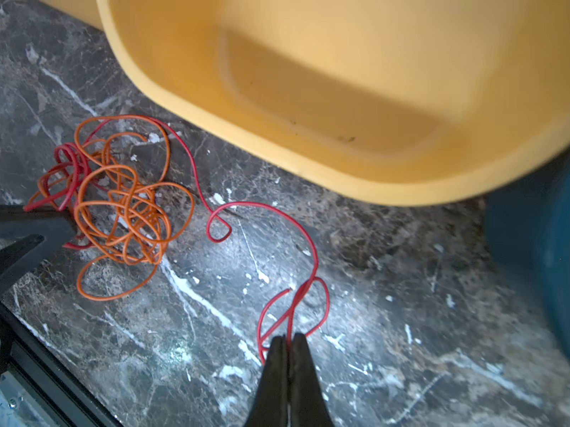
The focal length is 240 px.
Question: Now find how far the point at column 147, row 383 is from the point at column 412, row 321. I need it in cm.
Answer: 21.0 centimetres

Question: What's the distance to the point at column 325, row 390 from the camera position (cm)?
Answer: 15.1 centimetres

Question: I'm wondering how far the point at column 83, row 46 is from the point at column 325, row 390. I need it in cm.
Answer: 28.5 centimetres

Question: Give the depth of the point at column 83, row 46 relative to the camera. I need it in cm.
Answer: 18.1 centimetres

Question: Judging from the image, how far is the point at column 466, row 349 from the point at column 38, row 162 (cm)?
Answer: 33.9 centimetres

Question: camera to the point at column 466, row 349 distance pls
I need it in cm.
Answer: 12.3 centimetres

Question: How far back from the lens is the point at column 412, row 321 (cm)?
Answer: 13.0 centimetres

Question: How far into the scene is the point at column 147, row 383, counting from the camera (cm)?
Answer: 20.0 centimetres

